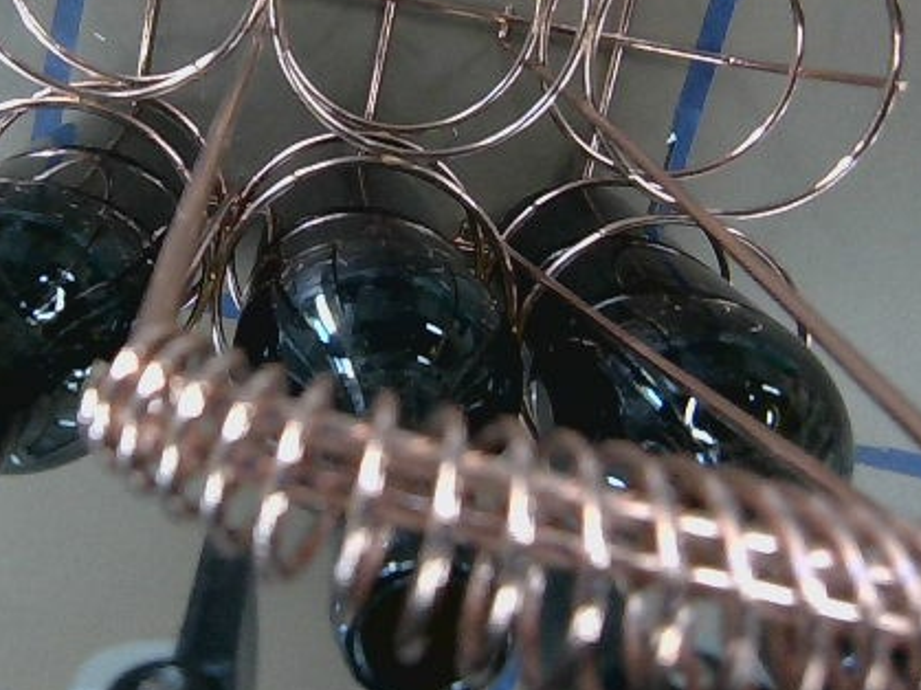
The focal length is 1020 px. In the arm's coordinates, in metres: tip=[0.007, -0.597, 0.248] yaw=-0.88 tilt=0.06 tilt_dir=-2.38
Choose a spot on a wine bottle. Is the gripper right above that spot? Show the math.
Wine bottle: pixel (7, 286)
Spot straight below the gripper: (394, 586)
Error right in the picture: about -0.077 m
Error up in the picture: about 0.035 m
Picture right, in the arm's axes = (cos(yaw), sin(yaw)) = (cos(-0.88), sin(-0.88)) = (0.637, -0.771)
Picture up, in the arm's axes = (-sin(yaw), cos(yaw)) = (0.771, 0.637)
Move = error right * picture right + error up * picture up = -0.077 * (0.637, -0.771) + 0.035 * (0.771, 0.637) = (-0.022, 0.082) m
Goal = tip + move = (0.007, -0.597) + (-0.022, 0.082) = (-0.015, -0.515) m
Length of the move = sqrt((-0.022)^2 + 0.082^2) = 0.085 m
Lined up (within 0.02 m)? 0.085 >= 0.02, so no
